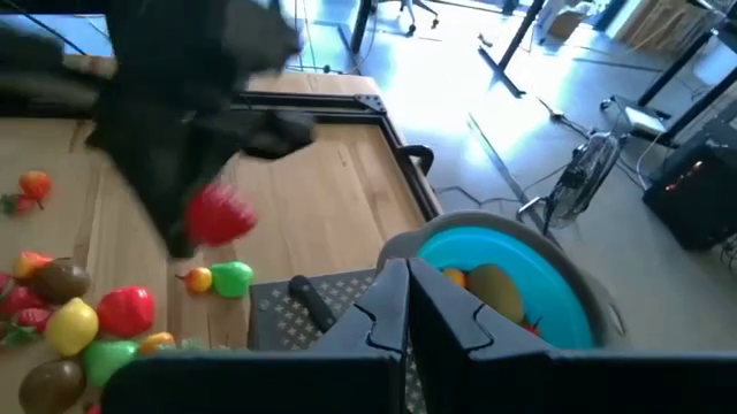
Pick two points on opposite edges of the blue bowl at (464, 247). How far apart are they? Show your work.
True size ≈ 16.3 cm
Opposite edges: (444, 231), (589, 328)
Size in pixels = √((589 - 444)² + (328 - 231)²) = 174 px
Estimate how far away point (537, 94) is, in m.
3.24
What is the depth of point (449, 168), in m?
2.22
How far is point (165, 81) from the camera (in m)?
0.18
